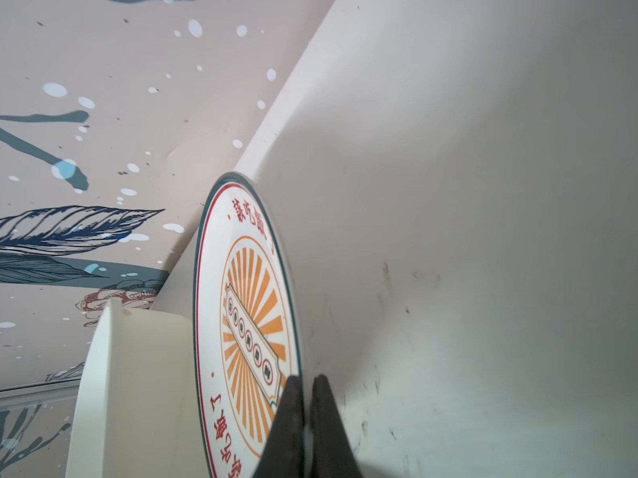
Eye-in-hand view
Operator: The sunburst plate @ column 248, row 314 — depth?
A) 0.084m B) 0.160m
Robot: B
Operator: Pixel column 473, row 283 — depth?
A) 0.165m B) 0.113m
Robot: B
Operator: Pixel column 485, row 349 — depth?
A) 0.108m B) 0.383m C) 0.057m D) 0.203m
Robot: A
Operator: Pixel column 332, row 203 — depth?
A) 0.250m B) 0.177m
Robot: B
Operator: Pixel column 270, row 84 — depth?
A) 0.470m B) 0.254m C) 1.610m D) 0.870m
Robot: B
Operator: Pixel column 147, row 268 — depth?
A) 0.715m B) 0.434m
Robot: B
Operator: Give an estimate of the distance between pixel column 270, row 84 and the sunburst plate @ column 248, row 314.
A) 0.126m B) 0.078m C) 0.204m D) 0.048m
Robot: C
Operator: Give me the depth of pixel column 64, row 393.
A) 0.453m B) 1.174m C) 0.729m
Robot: C
